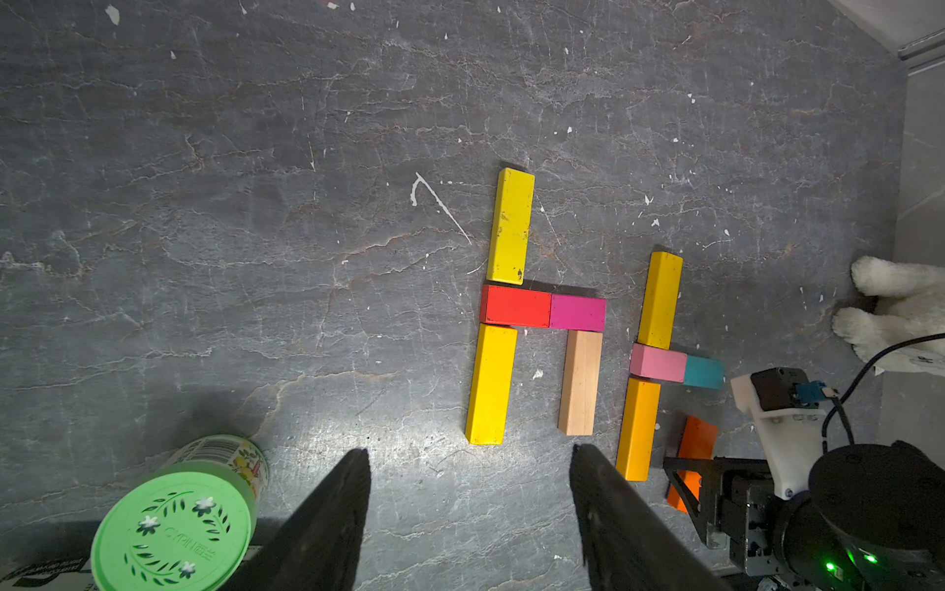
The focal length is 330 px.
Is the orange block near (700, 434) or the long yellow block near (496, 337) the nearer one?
Of the orange block near (700, 434) and the long yellow block near (496, 337), the one in front from the camera's view is the long yellow block.
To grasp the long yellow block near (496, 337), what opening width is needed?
The span of the long yellow block near (496, 337) from edge to edge is 3.3 cm.
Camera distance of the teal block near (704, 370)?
The distance from the camera to the teal block near (704, 370) is 35.4 cm.
